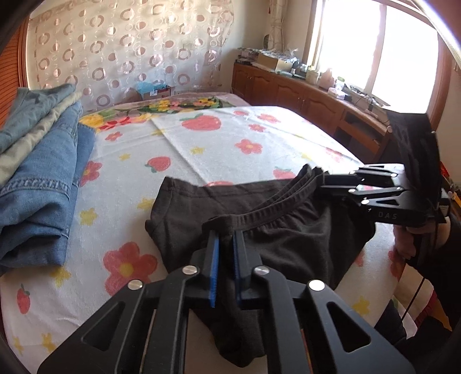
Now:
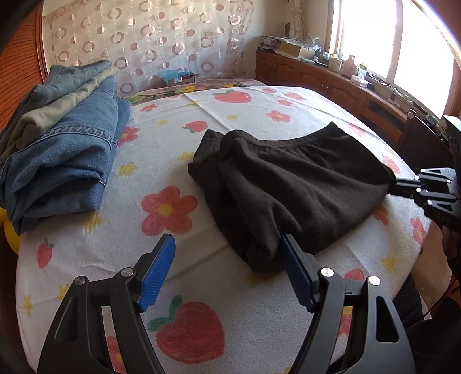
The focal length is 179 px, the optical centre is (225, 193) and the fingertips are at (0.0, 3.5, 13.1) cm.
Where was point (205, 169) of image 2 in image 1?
[162, 229]
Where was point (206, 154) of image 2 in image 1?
[163, 210]
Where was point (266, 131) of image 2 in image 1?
[234, 168]
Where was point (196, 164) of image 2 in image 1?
[153, 224]
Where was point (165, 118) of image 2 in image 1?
[128, 151]
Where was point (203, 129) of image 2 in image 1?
[165, 167]
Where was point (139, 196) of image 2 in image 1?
[100, 251]
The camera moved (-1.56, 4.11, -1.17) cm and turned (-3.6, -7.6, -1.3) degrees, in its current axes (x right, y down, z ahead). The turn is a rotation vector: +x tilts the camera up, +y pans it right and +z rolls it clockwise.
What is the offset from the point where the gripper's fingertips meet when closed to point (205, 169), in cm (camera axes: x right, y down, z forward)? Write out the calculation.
Same point in image 1: (162, 229)
Lens distortion: small
With the camera's turn undone = (162, 229) rotated by (3.6, 7.6, 1.3) degrees = (188, 215)
Parallax in y = 215 − 169 = 46 px
Pixels from centre = 215 − 193 = 22 px
Depth = (focal length × move down − pixels from centre × move ahead) / parallax = (179 × 4.11 − 22 × (-1.17)) / 46 = (735.69 − (-25.74)) / 46 = 761.43 / 46 = 16.6 cm
Right of the camera = (x − centre x) × depth / focal length = (205 − 225) × 16.6 / 179 = -1.9 cm
Down from the camera = (y − centre y) × depth / focal length = (169 − 193) × 16.6 / 179 = -2.2 cm
Offset = (right, down, depth) − fingertips = (-1.9, -2.2, 16.6) − (0.0, 3.5, 13.1) = (-1.9, -5.7, 3.5) cm
If I closed now, would that point be between the fingertips? no
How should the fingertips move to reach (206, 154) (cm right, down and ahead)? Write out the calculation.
Same point in image 1: (163, 210)
Lens distortion: small
With the camera's turn undone = (163, 210) rotated by (3.6, 7.6, 1.3) degrees = (189, 197)
Parallax in y = 197 − 154 = 43 px
Pixels from centre = 197 − 193 = 4 px
Depth = (focal length × move down − pixels from centre × move ahead) / parallax = (179 × 4.11 − 4 × (-1.17)) / 43 = (735.69 − (-4.68)) / 43 = 740.37 / 43 = 17.2 cm
Right of the camera = (x − centre x) × depth / focal length = (206 − 225) × 17.2 / 179 = -1.8 cm
Down from the camera = (y − centre y) × depth / focal length = (154 − 193) × 17.2 / 179 = -3.7 cm
Offset = (right, down, depth) − fingertips = (-1.8, -3.7, 17.2) − (0.0, 3.5, 13.1) = (-1.8, -7.2, 4.1) cm
If I closed now, would that point be between the fingertips? no
